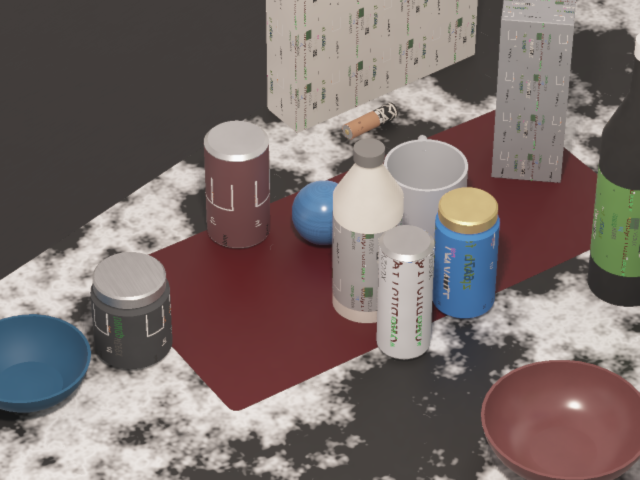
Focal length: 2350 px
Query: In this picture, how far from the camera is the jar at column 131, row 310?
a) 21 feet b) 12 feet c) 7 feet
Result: c
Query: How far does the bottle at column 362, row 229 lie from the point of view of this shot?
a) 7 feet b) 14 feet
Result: a
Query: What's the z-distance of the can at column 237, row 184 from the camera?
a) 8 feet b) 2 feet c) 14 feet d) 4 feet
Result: a
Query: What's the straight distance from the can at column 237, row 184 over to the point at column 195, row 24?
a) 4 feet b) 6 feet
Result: b
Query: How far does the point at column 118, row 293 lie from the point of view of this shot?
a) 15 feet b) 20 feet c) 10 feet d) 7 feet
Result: d
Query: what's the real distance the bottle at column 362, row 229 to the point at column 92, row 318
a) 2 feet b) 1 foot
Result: b
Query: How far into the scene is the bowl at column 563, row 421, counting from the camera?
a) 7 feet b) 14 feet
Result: a
